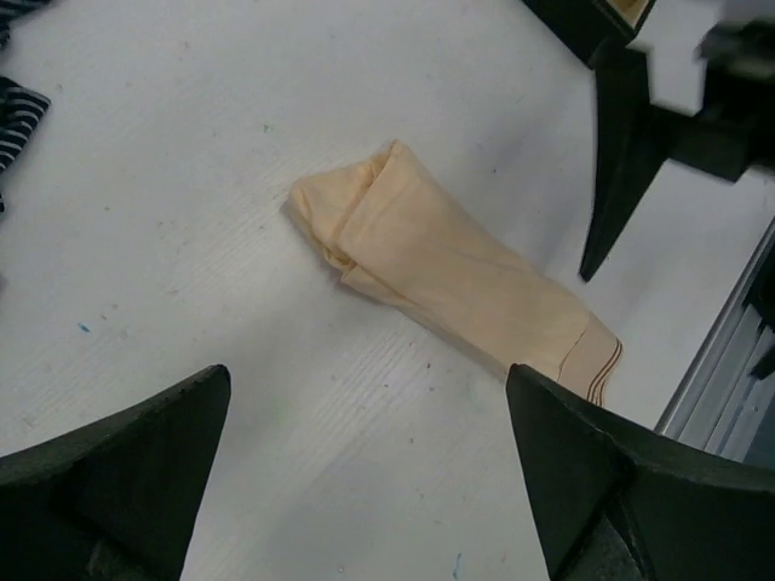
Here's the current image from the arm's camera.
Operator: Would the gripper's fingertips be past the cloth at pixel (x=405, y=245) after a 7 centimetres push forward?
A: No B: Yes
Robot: A: No
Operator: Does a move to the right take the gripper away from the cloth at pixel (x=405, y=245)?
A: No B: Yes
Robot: A: No
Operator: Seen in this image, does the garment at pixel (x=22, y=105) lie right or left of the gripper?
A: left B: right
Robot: A: left
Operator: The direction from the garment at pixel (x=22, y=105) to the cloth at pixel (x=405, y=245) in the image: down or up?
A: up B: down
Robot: B: down
